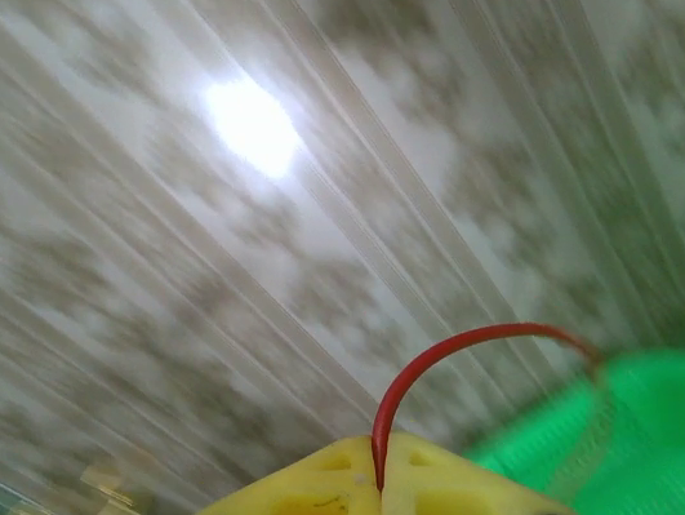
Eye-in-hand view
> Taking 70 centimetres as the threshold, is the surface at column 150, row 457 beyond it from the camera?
No.
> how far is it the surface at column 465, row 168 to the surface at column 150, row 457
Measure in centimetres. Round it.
37 centimetres.
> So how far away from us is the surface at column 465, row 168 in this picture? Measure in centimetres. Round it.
35 centimetres.
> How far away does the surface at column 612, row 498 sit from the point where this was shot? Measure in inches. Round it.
16 inches.
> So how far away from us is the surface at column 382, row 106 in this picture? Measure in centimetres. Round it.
33 centimetres.
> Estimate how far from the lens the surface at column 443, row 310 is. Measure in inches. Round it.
16 inches.
